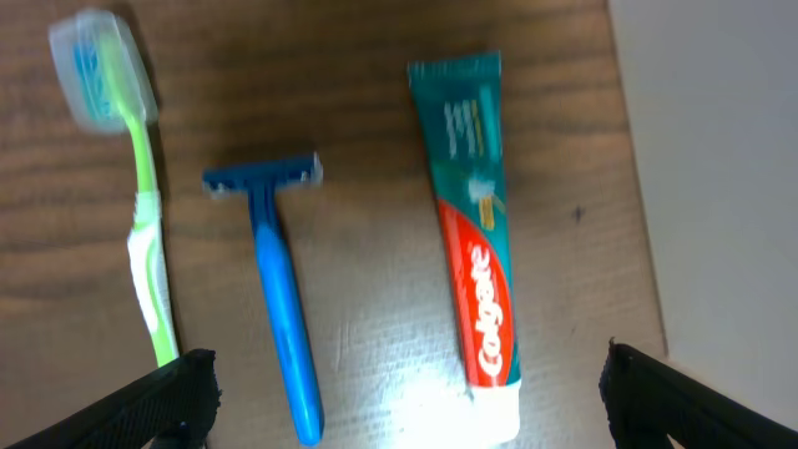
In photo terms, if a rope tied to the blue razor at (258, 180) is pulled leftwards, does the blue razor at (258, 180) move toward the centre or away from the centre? away from the centre
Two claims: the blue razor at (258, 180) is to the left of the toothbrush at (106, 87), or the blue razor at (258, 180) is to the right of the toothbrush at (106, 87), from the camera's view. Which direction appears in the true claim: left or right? right
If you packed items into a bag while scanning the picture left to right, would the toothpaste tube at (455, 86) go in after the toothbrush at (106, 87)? yes
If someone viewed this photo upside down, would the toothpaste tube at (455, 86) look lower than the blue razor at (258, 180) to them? yes
